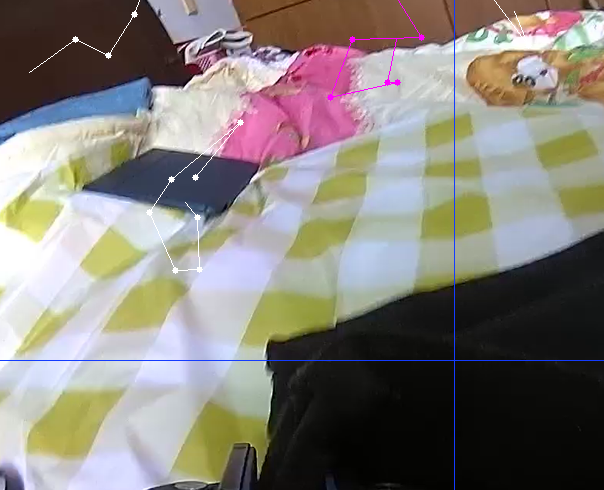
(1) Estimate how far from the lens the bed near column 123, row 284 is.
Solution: Approx. 0.436 m
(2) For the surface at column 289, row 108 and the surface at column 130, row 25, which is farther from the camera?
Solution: The surface at column 130, row 25
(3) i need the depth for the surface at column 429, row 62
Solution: Approx. 0.907 m
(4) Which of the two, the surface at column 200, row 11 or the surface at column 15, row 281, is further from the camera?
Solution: The surface at column 200, row 11
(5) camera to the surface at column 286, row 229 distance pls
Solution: Approx. 0.468 m
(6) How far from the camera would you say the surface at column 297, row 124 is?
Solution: Approx. 0.826 m
